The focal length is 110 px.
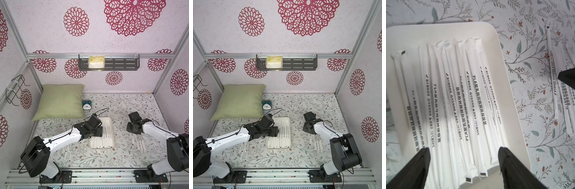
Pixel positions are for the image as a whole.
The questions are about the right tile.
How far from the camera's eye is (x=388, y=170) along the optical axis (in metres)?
0.140

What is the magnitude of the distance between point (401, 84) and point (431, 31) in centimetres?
9.3

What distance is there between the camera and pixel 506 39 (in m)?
0.258

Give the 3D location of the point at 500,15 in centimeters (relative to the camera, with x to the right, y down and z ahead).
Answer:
(4.6, -17.5, 25.8)

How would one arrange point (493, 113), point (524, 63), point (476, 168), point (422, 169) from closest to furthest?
1. point (422, 169)
2. point (476, 168)
3. point (493, 113)
4. point (524, 63)

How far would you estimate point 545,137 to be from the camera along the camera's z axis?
0.279 metres

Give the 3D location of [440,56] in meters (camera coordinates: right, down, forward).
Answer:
(-0.071, -0.063, 0.178)

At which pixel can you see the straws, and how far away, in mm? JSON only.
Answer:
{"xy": [479, 97], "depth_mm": 203}

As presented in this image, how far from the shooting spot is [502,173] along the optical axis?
9.3 centimetres

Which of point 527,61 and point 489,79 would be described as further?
point 527,61

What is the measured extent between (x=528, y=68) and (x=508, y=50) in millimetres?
65

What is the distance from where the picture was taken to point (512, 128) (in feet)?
0.691

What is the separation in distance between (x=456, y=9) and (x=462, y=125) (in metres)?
0.217

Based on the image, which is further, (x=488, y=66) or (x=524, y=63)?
(x=524, y=63)

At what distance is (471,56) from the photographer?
203 millimetres

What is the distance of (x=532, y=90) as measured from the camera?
276mm

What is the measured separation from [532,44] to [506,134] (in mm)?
224

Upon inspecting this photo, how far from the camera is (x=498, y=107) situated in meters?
0.221
